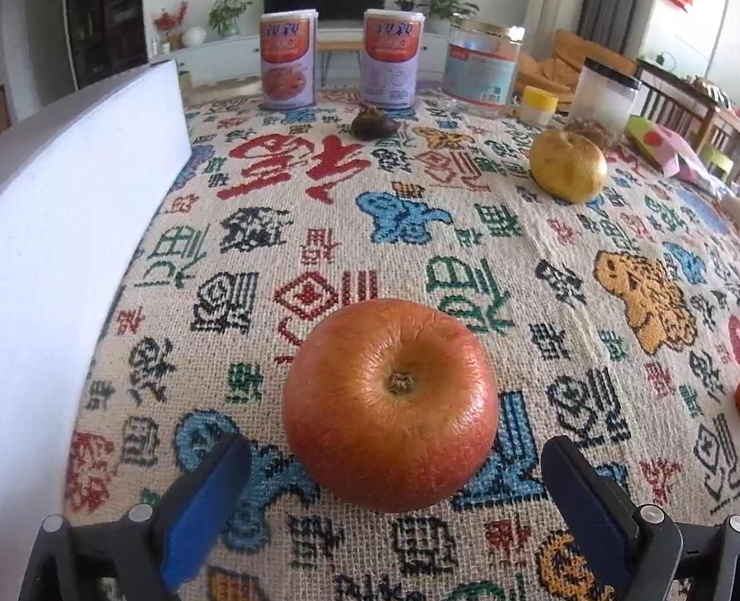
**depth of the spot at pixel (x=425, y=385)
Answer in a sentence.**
The spot at pixel (x=425, y=385) has a depth from the camera of 9.3 cm.

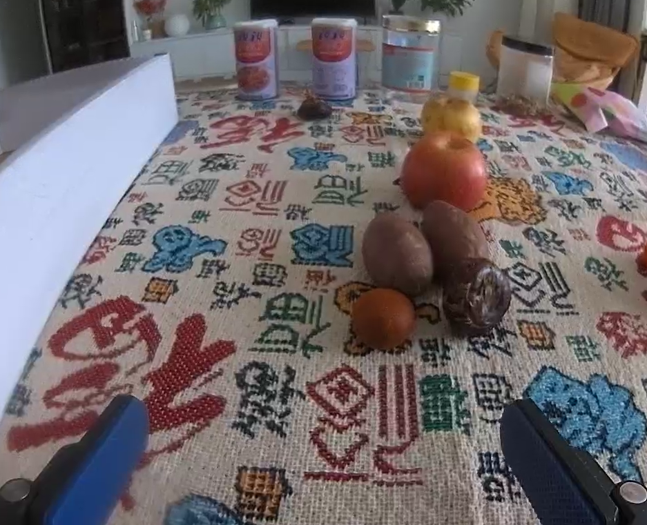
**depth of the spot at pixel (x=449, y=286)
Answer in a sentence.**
The spot at pixel (x=449, y=286) has a depth from the camera of 21.0 cm.

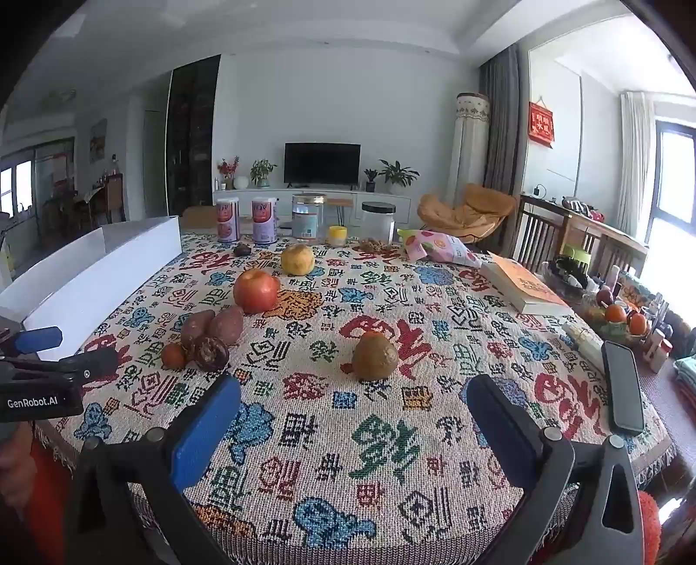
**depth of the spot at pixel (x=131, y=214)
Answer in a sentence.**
The spot at pixel (x=131, y=214) has a depth from the camera of 311.5 cm.

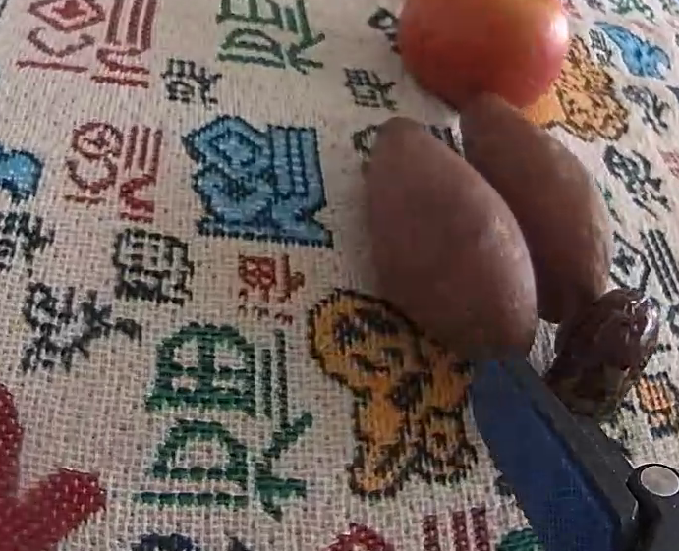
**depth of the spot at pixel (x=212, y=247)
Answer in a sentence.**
The spot at pixel (x=212, y=247) has a depth from the camera of 16.6 cm.

